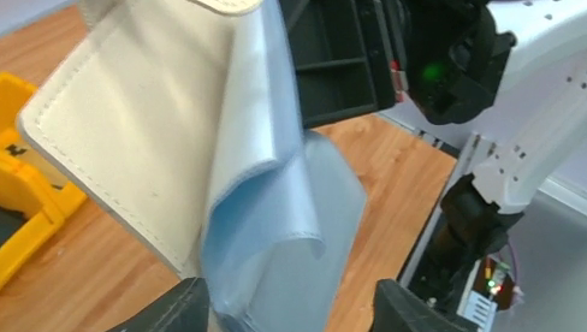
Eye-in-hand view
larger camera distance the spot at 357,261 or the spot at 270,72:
The spot at 357,261.
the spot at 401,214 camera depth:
76.3 centimetres.
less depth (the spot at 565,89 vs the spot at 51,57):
The spot at 565,89.
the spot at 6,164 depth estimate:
55.9 centimetres.
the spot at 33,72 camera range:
78.3 centimetres.
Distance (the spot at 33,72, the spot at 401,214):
58.6 centimetres.
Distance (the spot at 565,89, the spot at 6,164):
58.9 centimetres.
